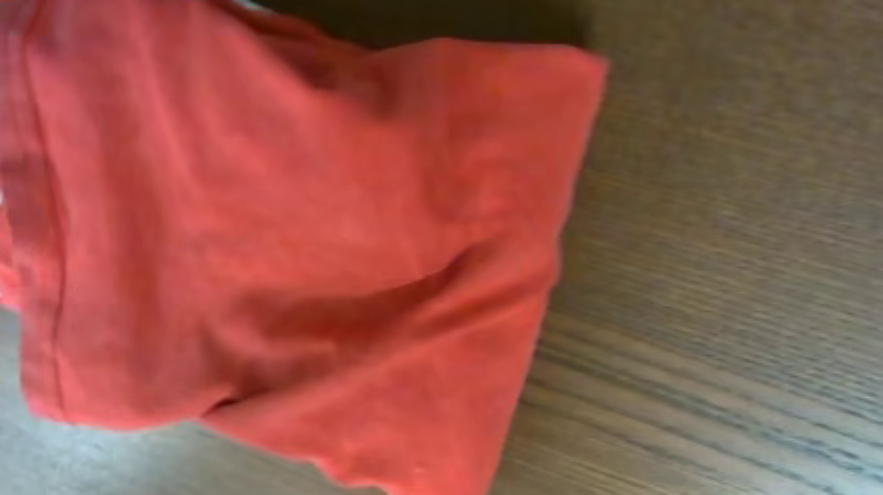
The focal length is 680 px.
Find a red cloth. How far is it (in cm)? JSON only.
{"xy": [288, 191], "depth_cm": 19.7}
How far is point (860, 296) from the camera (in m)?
0.200
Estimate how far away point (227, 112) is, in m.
0.192
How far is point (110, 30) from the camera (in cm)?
19.2
